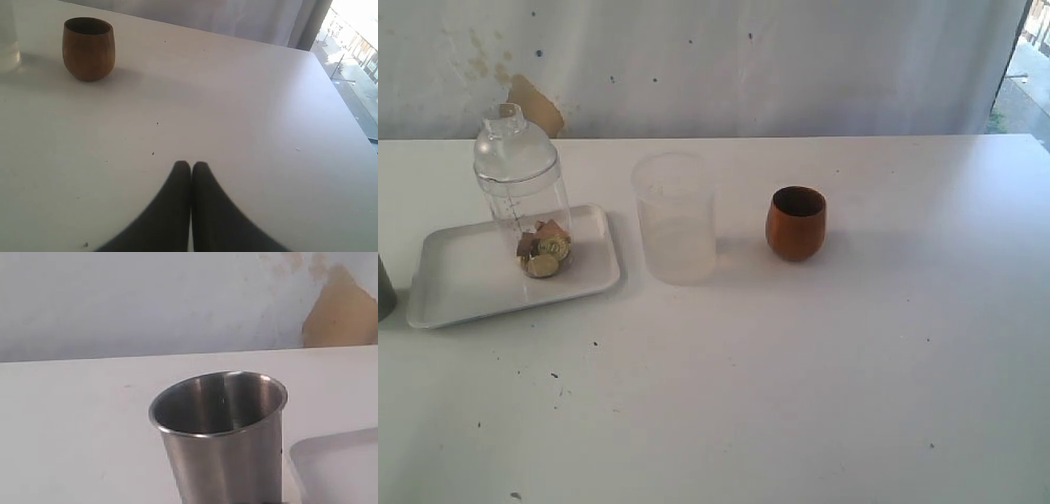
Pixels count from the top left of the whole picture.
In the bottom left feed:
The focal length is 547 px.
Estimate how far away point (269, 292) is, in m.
0.71
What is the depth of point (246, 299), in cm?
71.5
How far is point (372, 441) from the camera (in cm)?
49.1
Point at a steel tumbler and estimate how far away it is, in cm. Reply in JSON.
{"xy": [221, 451], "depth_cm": 30.5}
